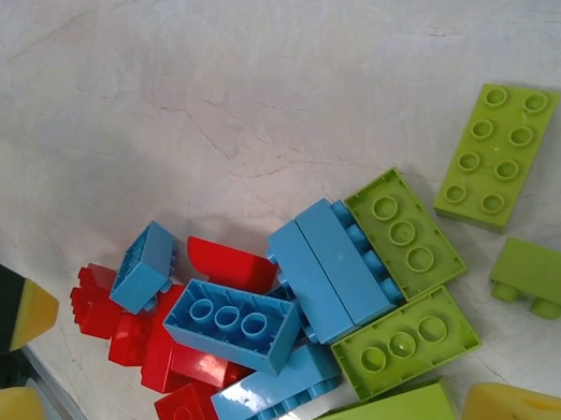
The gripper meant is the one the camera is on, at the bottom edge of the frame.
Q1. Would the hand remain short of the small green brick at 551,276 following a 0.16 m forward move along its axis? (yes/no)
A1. No

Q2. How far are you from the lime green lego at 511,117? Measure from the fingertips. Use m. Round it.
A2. Distance is 0.18 m.

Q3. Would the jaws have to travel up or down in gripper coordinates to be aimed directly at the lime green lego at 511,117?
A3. Shift up.

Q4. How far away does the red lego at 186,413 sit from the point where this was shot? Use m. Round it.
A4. Close to 0.24 m.

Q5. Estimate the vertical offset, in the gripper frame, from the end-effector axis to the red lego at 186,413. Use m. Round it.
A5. A correction of 0.12 m down.

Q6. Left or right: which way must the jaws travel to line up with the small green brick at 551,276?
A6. Confirmed: right.

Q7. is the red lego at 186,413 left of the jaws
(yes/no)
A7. Yes

